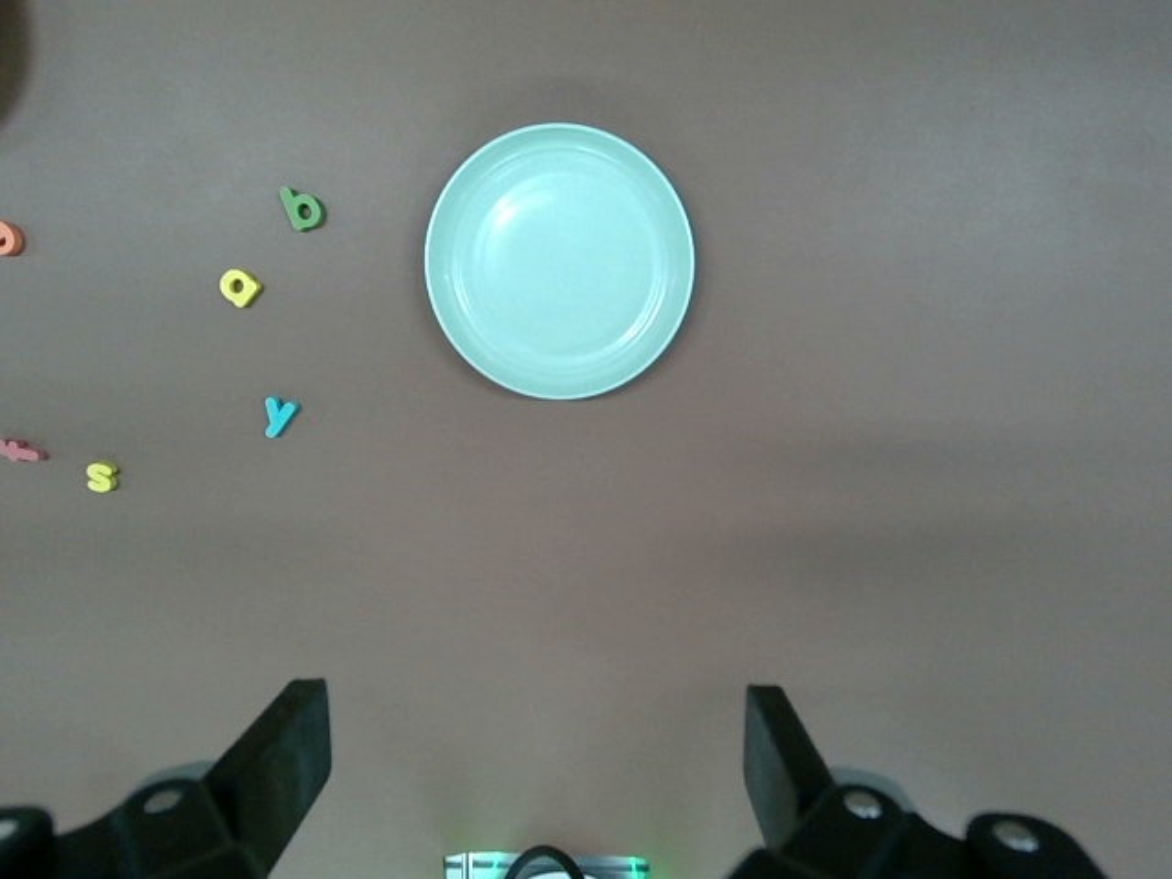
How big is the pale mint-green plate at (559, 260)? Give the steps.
Actual span: about 19.9 cm
Opposite edges: (559, 123), (559, 400)
Span in the image = 400 - 123 = 277 px
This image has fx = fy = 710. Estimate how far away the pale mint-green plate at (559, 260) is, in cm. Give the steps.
Depth = focal length * actual span / span in the image = 710 * 19.9 / 277 = 51.0 cm
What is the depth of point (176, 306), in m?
0.551
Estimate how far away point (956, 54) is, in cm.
51.0
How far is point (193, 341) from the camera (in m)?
0.558
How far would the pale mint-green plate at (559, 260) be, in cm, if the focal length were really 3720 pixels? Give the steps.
Depth = focal length * actual span / span in the image = 3720 * 19.9 / 277 = 267.2 cm
